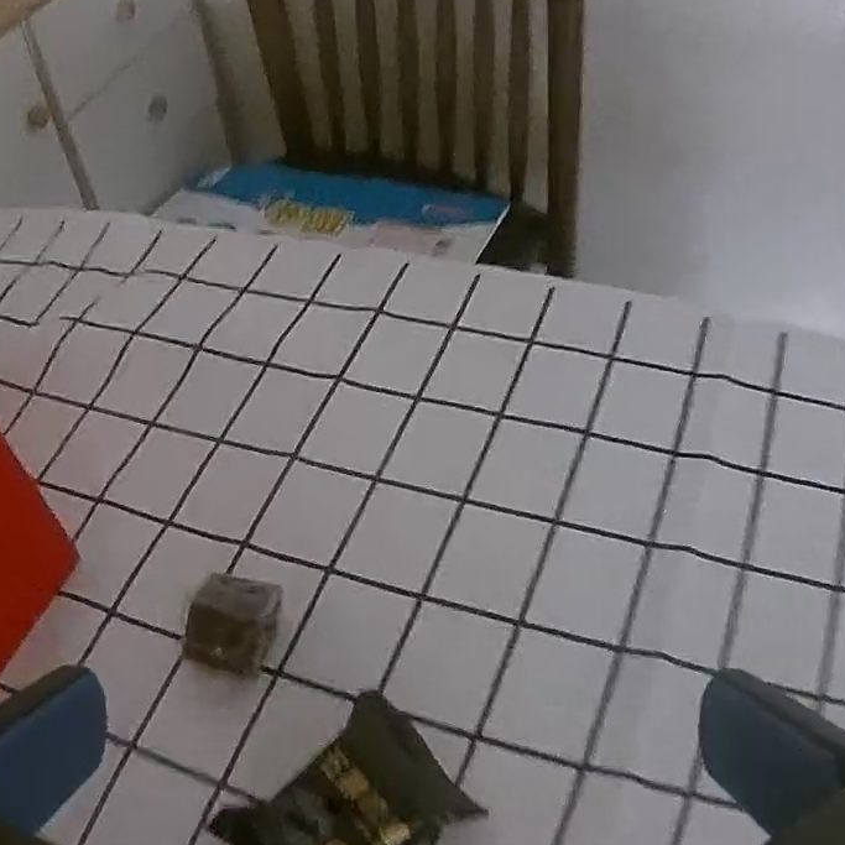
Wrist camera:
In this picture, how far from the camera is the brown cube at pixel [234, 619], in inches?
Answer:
About 12.2 inches from the camera.
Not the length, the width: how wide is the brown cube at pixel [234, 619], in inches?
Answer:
Maybe 1.3 inches.
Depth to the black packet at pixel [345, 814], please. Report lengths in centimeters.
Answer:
Somewhere near 25.8 centimeters.
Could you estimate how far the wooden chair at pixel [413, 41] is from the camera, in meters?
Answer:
Approximately 0.972 meters.
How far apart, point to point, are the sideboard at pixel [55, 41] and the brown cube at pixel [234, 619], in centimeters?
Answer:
approx 76.3 centimeters
